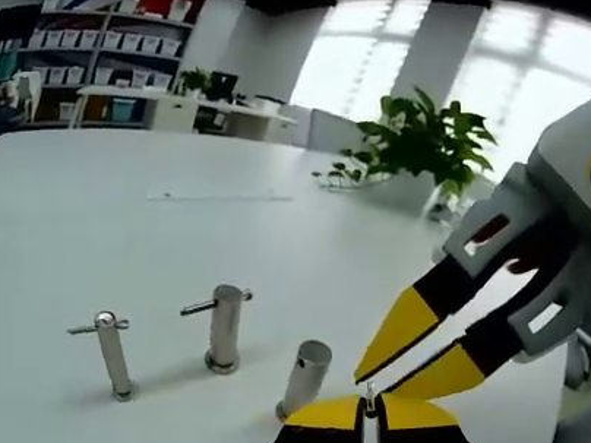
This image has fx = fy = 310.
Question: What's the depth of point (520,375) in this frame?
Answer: approx. 0.258 m

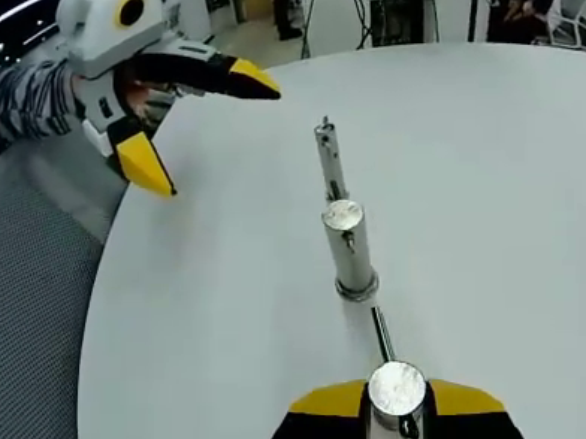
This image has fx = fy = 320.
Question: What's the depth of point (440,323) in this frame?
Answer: approx. 0.159 m

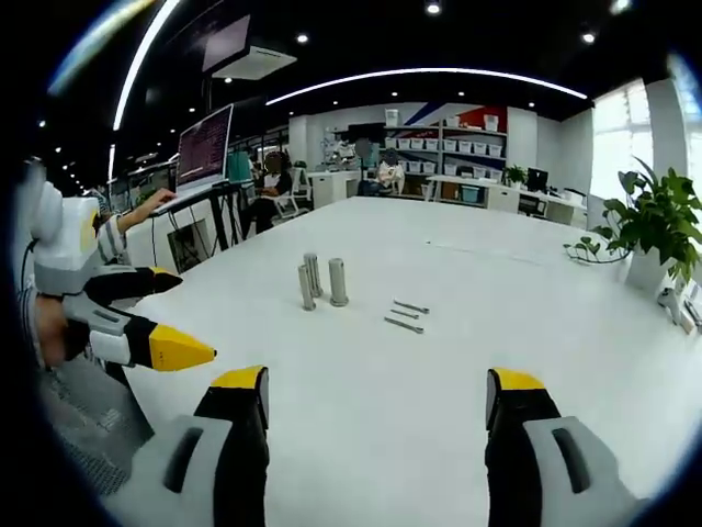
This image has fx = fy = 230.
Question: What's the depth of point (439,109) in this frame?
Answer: approx. 4.319 m

